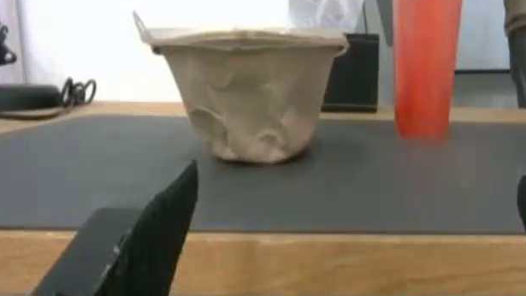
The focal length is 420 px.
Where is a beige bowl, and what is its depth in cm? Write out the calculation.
Position in the image: (252, 85)
Edge pixels: (247, 30), (247, 161)
Span in the image = 161 - 30 = 131 px
Real span ≈ 8.0 cm
Depth = focal length × real span / span in the image = 420 × 8.0 / 131 = 25.6 cm
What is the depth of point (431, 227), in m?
0.196
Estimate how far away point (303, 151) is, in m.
0.351
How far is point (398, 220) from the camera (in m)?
0.206
